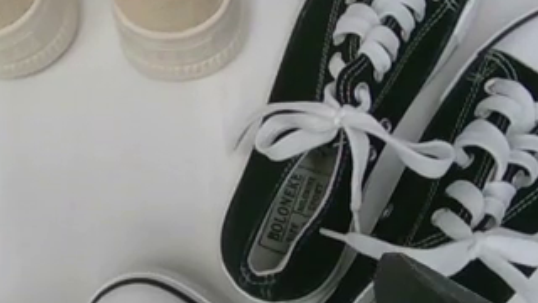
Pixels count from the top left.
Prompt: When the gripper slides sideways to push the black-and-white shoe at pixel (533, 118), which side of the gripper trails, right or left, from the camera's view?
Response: Left.

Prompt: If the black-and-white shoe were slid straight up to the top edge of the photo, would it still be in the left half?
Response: No.

